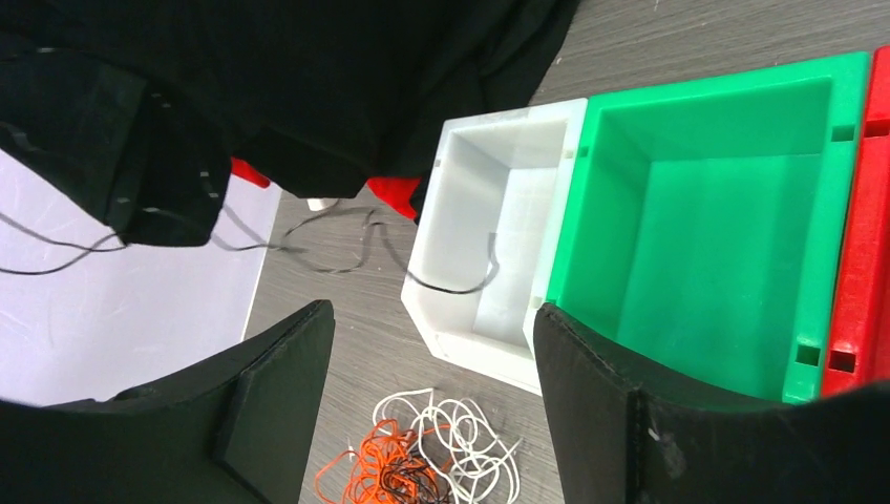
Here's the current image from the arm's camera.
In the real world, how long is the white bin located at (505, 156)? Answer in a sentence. Based on the photo, the length of the white bin located at (505, 156) is estimated at 18.3 cm.
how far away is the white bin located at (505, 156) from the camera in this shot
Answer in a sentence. The camera is separated from the white bin located at (505, 156) by 36.9 cm.
